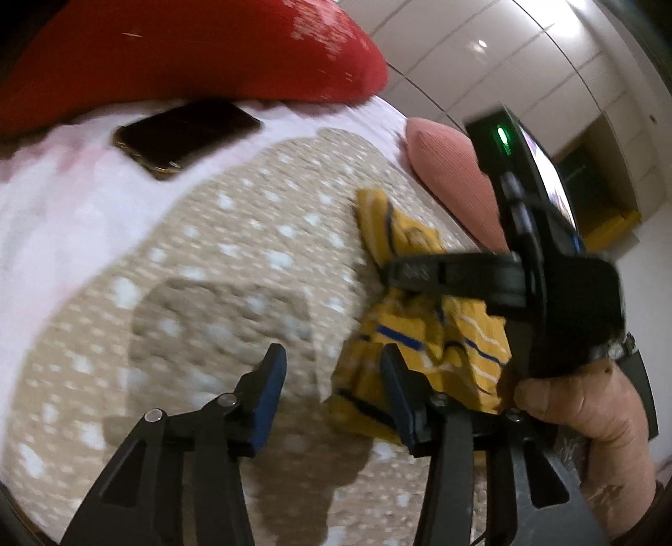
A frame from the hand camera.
Say the depth of the sweater located at (424, 332). In cm, please. Round it. Number only. -> 17
From the camera, how far is the point at (344, 439) (cm)? Round it. Number only. -> 12
Can you tell how far the point at (320, 437) is from the camera (cm)? Round it. Number only. -> 12
